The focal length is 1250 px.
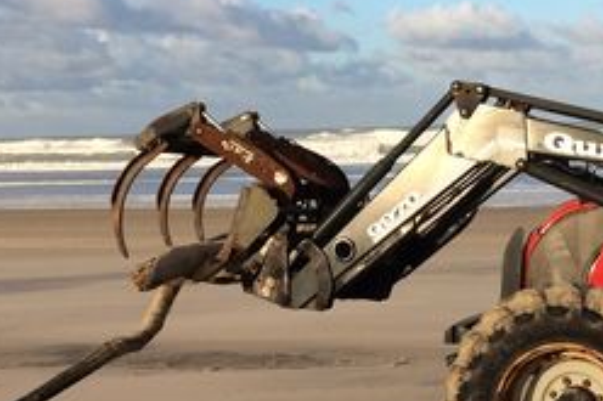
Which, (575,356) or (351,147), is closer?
(575,356)

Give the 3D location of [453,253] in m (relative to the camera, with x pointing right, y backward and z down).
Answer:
(2.08, -17.08, 0.74)

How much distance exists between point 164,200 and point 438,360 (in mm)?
3664

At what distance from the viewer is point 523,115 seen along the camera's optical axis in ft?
17.9

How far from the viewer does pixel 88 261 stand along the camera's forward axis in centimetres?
1787

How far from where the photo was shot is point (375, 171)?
5.62 meters

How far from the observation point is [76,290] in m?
14.6

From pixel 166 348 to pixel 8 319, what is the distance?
2520 mm

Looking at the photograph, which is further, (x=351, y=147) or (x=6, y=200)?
(x=351, y=147)

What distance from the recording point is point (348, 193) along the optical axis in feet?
19.4

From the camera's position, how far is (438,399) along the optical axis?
7.96m

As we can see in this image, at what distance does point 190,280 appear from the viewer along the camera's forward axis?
607 centimetres

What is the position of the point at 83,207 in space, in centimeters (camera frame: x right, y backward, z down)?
(-497, -2957, 16)

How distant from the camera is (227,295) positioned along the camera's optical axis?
44.6 ft

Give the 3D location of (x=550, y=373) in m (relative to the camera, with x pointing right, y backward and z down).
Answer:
(1.01, -5.02, 0.70)

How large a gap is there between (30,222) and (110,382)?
1680 centimetres

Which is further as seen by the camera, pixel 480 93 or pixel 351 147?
pixel 351 147

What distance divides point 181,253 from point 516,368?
5.90 feet

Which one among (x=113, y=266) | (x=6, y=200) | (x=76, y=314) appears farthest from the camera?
(x=6, y=200)

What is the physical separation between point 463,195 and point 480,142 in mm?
263

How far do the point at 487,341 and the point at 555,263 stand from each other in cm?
95

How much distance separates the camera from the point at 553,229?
19.2ft

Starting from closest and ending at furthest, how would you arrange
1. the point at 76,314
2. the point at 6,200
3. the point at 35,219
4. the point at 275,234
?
the point at 275,234, the point at 76,314, the point at 35,219, the point at 6,200
